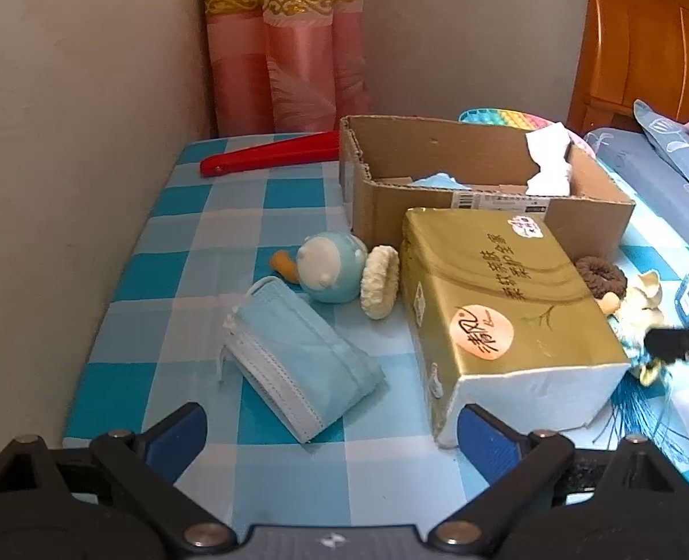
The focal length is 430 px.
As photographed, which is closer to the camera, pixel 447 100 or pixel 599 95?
pixel 599 95

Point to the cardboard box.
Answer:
(378, 203)

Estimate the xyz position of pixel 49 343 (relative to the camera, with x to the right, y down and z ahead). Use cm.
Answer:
(-17.0, 3.4, 20.1)

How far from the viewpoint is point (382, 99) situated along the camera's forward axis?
113.5 centimetres

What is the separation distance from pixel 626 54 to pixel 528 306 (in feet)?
3.800

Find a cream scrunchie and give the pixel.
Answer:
(381,282)

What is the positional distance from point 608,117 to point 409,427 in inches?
46.26

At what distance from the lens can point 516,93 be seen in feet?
3.710

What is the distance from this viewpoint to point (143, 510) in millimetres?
62

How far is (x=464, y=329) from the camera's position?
0.609ft

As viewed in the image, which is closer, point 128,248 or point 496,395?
point 496,395

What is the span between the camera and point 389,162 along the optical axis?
1.287 feet

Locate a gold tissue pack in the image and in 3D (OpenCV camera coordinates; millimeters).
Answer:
(498, 312), at (73, 15, 193)

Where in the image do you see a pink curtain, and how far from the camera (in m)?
(286, 37), 0.489 m

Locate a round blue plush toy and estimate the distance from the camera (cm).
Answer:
(332, 267), 25.4 cm

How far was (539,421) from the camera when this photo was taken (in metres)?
0.196

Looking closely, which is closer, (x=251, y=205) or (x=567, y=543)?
(x=567, y=543)

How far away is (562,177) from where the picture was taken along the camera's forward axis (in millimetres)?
339

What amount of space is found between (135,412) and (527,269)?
233 millimetres

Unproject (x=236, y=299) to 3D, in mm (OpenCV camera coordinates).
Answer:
(-74, 13, 288)

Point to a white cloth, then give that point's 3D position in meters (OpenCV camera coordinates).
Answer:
[550, 163], at (0.188, -0.108, 0.349)

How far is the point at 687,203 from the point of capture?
0.706 metres

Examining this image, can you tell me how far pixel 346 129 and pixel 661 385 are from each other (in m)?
0.310
